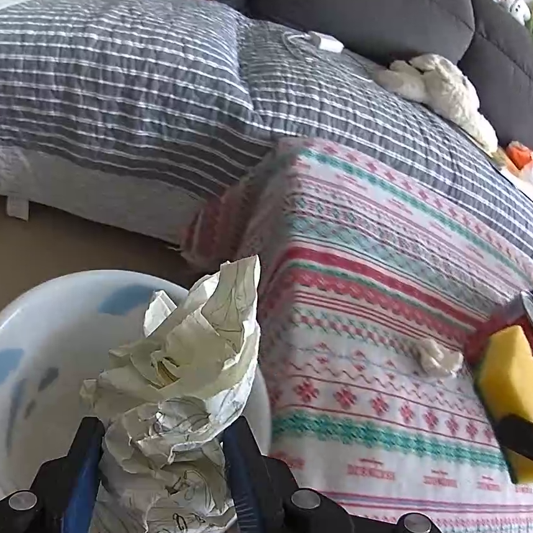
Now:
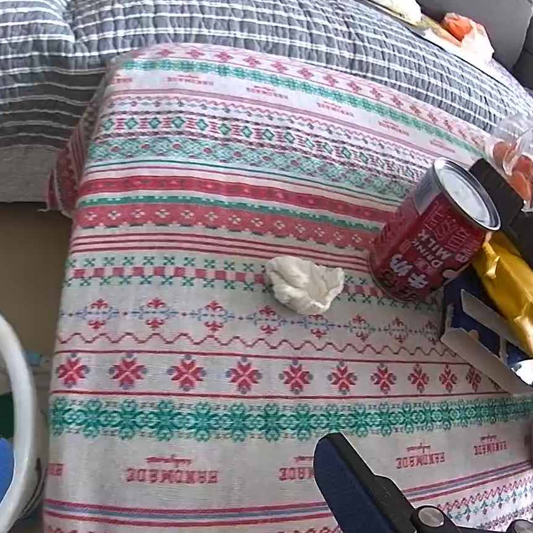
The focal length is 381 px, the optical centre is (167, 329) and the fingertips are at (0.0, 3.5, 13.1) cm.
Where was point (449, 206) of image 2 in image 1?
[528, 322]
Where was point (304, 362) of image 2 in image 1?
[434, 410]
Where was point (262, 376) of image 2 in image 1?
[415, 415]
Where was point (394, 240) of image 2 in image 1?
[486, 339]
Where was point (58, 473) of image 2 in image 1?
[299, 466]
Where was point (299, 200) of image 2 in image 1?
[426, 299]
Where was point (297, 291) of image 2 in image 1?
[437, 363]
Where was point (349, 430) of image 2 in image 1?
[455, 459]
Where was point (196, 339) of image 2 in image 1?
[383, 383]
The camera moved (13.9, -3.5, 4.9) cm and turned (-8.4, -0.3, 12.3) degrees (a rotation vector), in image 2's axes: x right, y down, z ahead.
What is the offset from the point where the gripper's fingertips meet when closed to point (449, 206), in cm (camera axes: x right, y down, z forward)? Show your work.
Same point in image 1: (528, 322)
Lens distortion: too large to triangulate
Estimated depth: about 14.4 cm
Right of the camera: about 14.1 cm
Down from the camera: about -6.2 cm
Offset = (right, down, depth) - fingertips = (14.1, -6.2, 14.4) - (0.0, 3.5, 13.1) = (14.1, -9.7, 1.3) cm
If I closed now, would that point be between the fingertips? no
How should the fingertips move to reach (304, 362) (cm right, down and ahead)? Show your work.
Same point in image 1: (434, 410)
Lens distortion: too large to triangulate
Estimated depth: about 18.7 cm
Right of the camera: about 7.0 cm
Down from the camera: about 1.7 cm
Offset = (right, down, depth) - fingertips = (7.0, 1.7, 18.7) - (0.0, 3.5, 13.1) = (7.0, -1.8, 5.6) cm
If I closed now, would that point be between the fingertips? no
